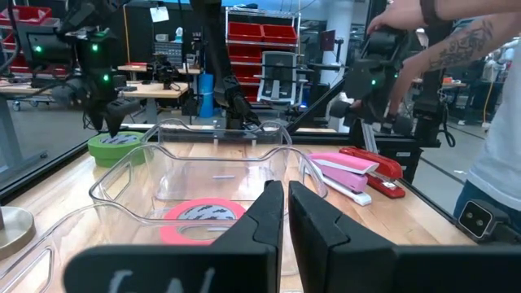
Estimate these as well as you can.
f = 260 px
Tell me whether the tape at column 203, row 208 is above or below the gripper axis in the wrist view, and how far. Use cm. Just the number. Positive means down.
15.9
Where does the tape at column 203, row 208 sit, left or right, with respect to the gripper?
left
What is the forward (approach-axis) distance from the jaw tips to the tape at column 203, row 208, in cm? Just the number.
23.7
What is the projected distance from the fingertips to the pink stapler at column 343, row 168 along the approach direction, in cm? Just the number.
35.8
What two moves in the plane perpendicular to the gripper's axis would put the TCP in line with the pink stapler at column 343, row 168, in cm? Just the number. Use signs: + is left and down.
[-14.0, 14.7]
